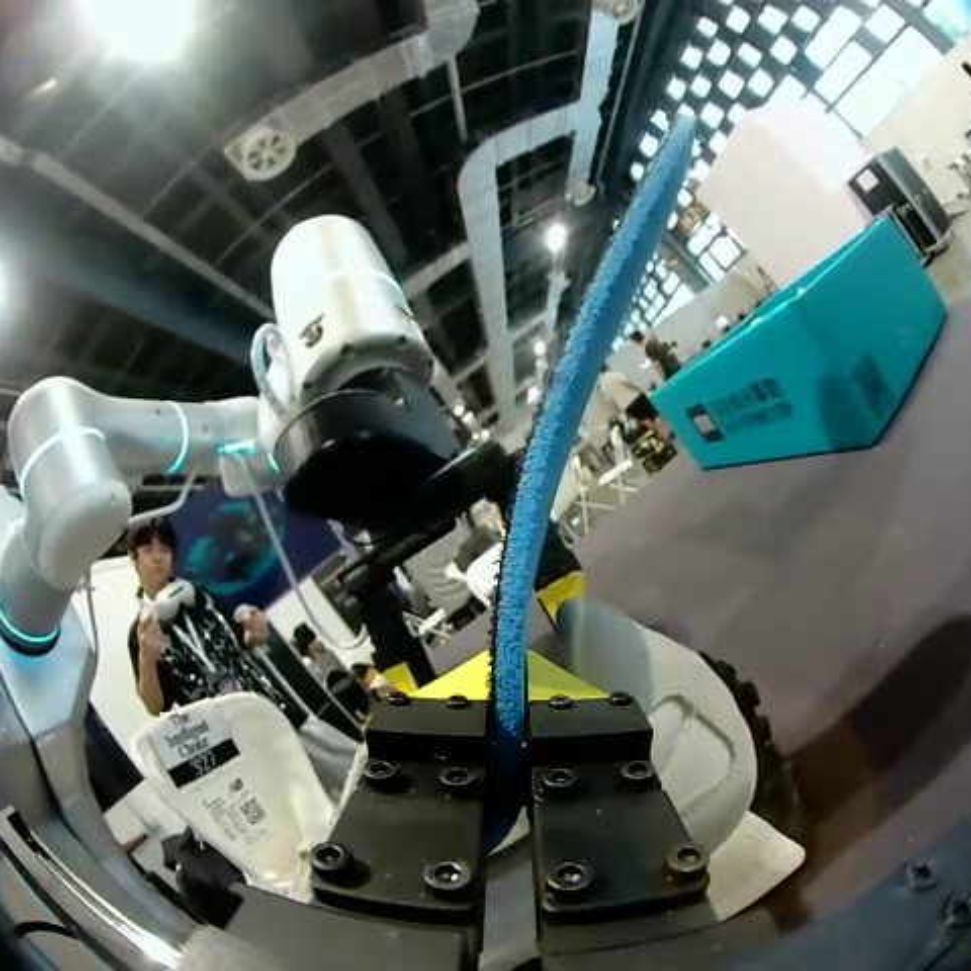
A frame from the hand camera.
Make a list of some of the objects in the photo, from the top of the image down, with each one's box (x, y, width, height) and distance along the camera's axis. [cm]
- teal box: [651, 216, 296, 253], 26.4 cm
- white chair: [597, 427, 42, 77], 402.5 cm
- white chair: [445, 542, 59, 65], 171.3 cm

